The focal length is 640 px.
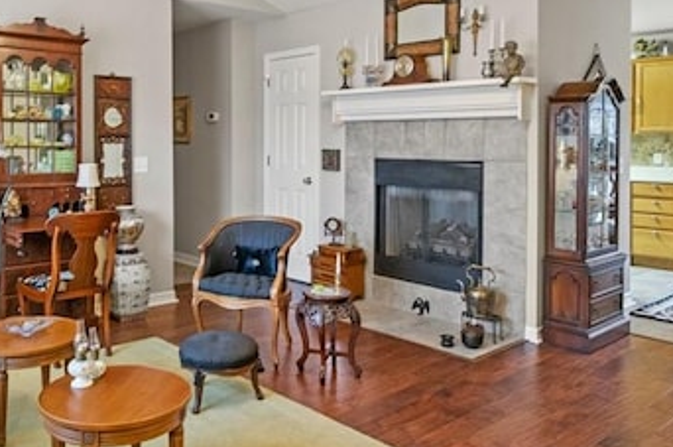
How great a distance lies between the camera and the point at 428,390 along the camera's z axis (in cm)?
381

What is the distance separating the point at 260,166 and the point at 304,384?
129 inches

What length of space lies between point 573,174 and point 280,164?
2.78 metres

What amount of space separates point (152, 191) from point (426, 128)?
235 cm

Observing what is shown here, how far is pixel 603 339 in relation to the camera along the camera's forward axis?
479cm

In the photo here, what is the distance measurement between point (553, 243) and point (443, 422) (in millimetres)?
1889

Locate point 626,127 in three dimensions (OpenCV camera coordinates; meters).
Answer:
(2.30, -0.81, 5.48)

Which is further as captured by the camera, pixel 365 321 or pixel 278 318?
pixel 365 321

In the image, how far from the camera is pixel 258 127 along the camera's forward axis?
6.58 meters

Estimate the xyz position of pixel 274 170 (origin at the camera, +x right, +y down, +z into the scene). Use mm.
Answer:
(-644, -549, 6453)

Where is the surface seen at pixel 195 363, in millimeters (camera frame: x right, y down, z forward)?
(-704, 682, 3177)

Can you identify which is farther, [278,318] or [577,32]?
[577,32]

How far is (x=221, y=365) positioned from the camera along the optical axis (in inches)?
124

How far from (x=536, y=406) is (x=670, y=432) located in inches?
23.2

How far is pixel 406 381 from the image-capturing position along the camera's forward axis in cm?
394

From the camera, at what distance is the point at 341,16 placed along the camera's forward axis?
5.66 meters

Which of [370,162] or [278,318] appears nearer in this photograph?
[278,318]

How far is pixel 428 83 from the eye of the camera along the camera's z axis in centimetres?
494

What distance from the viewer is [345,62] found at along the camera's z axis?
5517mm

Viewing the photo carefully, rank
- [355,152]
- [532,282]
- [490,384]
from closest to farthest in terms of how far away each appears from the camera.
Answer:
[490,384] < [532,282] < [355,152]

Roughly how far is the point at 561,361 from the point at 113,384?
303cm

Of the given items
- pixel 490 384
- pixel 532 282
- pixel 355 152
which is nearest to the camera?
pixel 490 384

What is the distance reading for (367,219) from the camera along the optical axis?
18.7 feet
